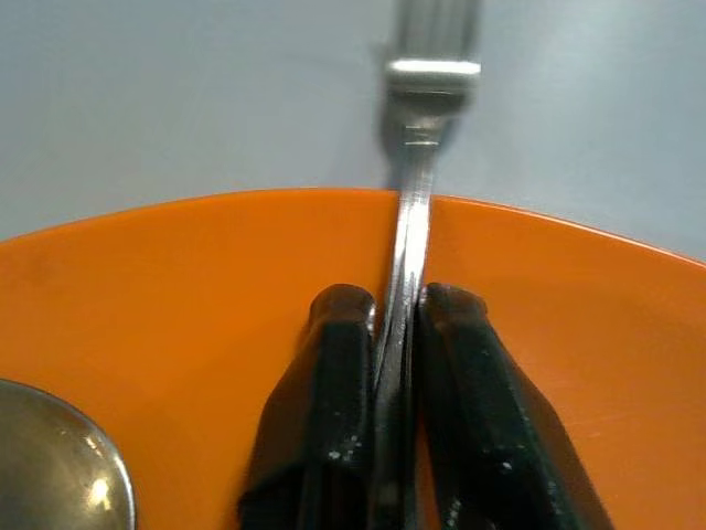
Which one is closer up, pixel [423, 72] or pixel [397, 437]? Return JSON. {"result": "pixel [397, 437]"}
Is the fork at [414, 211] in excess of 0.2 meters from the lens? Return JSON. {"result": false}
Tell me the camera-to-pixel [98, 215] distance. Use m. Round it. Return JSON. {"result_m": 0.13}
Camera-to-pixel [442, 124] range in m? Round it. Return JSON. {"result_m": 0.13}
